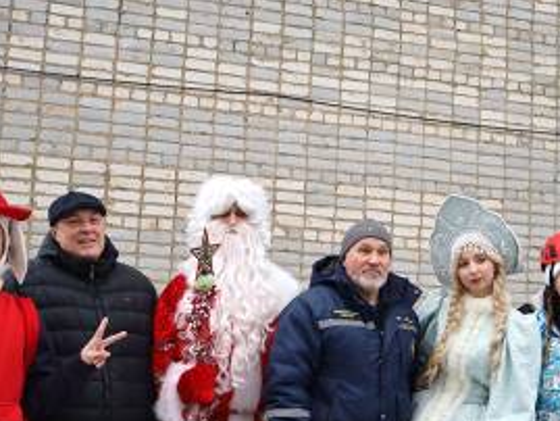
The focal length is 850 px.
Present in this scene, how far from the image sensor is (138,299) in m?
3.28

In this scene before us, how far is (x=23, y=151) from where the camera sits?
6.02 meters

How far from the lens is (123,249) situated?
6.08 m

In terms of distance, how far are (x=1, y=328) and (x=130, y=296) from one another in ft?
1.71

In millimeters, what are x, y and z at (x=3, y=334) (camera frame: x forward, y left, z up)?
(2861, 890, -404)

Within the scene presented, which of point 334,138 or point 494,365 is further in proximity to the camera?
point 334,138

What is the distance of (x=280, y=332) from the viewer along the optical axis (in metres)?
3.14

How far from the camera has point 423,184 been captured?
6.57 m

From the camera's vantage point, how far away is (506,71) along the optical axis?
6845mm

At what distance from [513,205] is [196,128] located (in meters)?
2.54

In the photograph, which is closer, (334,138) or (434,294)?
(434,294)

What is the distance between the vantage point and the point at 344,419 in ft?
9.92

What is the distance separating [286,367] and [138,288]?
26.4 inches

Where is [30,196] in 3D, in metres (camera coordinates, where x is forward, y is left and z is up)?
(5.96, 1.66, 0.08)

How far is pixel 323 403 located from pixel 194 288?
0.67 metres

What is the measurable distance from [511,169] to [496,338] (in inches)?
151

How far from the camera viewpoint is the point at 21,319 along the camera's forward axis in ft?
9.62

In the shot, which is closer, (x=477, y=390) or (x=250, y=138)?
(x=477, y=390)

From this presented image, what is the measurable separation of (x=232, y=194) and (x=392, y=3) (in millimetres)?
3664

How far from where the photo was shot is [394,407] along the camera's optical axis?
311cm

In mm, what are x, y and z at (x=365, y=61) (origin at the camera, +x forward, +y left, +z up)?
(6602, -662, 1141)
